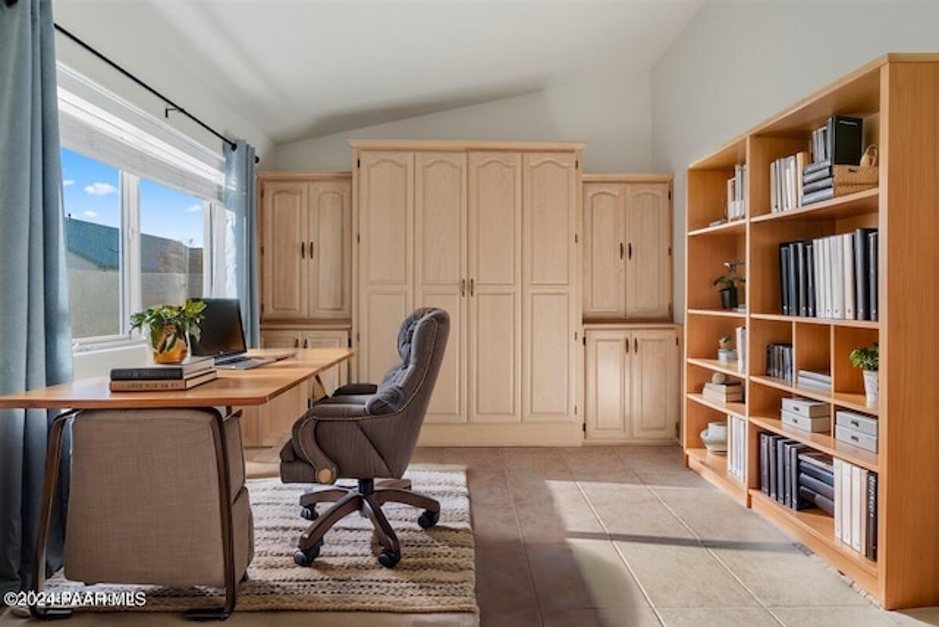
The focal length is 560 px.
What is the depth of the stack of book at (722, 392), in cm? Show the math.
Opposite edges: (702, 391), (744, 391)
Physical size ≈ 24.7 cm
Size in pixels = 744 − 702 = 42 px
Depth = focal length × physical size ÷ size in pixels = 560 × 24.7 ÷ 42 = 329.3 cm
